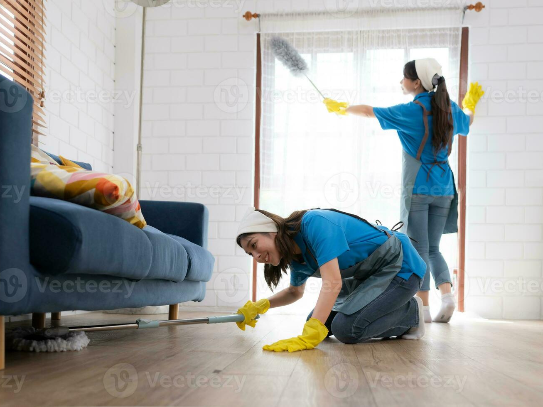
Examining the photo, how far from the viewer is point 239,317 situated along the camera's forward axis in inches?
84.8

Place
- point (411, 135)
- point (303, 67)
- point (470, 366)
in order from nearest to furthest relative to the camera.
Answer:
1. point (470, 366)
2. point (411, 135)
3. point (303, 67)

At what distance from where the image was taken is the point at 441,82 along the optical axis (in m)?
3.16

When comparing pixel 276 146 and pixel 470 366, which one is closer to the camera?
pixel 470 366

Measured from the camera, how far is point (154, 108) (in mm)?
4267

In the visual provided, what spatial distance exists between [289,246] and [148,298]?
0.56 metres

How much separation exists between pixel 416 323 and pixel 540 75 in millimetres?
2646

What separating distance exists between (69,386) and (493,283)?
345 cm

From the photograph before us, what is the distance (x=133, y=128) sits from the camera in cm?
417

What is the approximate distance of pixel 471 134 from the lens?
4.05 meters

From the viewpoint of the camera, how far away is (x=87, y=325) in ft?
7.49

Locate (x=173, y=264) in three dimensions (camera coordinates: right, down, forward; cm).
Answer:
(-37, 23, 213)

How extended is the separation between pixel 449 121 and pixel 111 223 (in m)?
2.21

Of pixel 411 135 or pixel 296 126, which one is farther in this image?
pixel 296 126

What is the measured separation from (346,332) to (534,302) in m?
2.43

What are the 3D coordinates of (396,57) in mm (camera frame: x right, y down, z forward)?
(913, -1067, 4121)

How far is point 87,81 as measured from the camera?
3720 mm

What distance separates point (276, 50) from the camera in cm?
398

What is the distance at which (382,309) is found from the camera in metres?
2.10

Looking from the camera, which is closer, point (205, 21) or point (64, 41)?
point (64, 41)

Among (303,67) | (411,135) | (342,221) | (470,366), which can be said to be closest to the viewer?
(470,366)

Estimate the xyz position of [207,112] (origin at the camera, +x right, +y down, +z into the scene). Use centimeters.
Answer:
(-49, -69, 423)

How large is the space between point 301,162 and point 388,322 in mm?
2161
